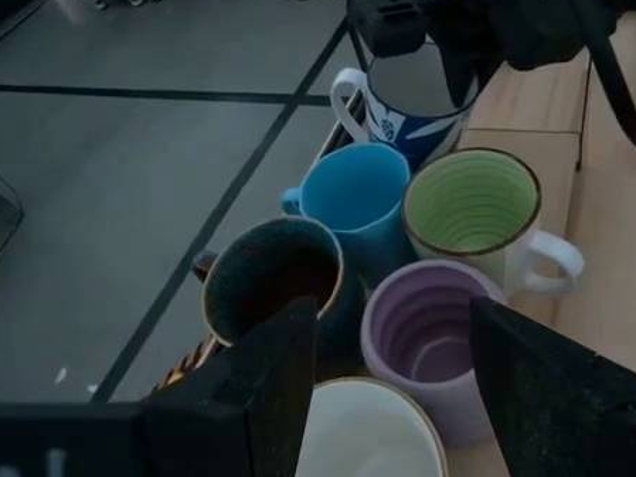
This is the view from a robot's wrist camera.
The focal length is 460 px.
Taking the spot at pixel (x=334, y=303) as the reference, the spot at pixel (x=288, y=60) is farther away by 7.5ft.
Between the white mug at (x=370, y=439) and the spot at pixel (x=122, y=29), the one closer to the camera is the white mug at (x=370, y=439).
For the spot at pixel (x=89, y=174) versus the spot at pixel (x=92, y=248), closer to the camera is the spot at pixel (x=92, y=248).
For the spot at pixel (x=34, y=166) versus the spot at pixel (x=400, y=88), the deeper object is the spot at pixel (x=34, y=166).
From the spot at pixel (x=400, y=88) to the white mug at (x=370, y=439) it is 0.8ft.
